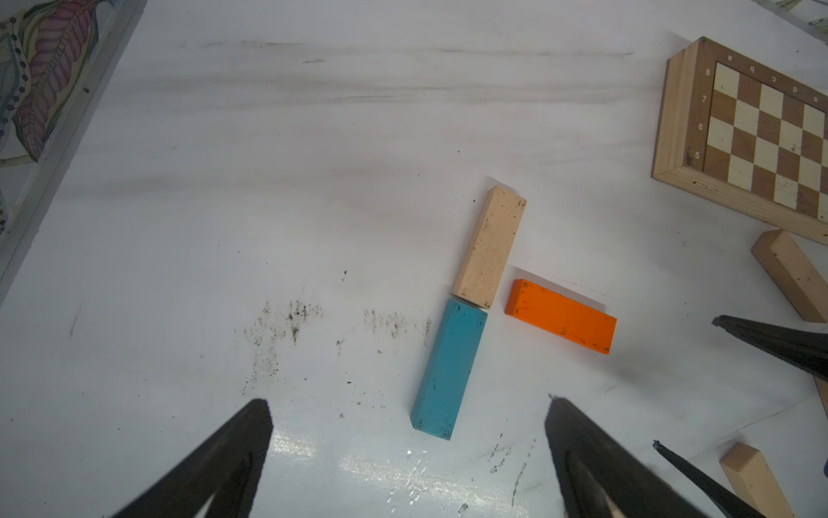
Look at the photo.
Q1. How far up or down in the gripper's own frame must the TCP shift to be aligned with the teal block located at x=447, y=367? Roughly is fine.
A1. 8cm down.

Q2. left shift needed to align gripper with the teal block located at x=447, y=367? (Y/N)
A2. N.

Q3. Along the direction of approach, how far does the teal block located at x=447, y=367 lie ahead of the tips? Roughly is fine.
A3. 9cm.

